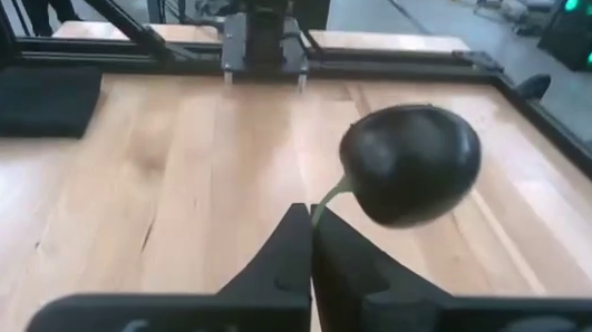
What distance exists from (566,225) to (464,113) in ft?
0.656

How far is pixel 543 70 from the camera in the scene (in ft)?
9.215

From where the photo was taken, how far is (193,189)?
1.139ft

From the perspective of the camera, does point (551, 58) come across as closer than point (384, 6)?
Yes

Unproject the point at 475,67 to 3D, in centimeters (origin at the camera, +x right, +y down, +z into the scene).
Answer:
(28.4, -15.7, 59.5)

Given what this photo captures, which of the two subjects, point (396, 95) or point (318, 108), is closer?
point (318, 108)

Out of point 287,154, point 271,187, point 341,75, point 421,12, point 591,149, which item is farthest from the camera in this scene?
point 421,12

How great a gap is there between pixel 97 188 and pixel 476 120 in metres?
0.472

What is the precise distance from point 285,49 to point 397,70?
0.172 m

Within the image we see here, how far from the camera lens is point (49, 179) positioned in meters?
0.334

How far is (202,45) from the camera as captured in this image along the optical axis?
1.817 feet

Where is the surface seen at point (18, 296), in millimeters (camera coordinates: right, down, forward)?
(-200, 94, 245)

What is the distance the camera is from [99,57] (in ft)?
1.610

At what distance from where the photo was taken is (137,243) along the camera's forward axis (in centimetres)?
29.3

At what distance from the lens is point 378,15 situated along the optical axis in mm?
3342

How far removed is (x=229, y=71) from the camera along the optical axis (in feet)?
1.637

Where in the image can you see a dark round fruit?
(410,163)

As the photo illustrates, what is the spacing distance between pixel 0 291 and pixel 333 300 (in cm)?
29.0
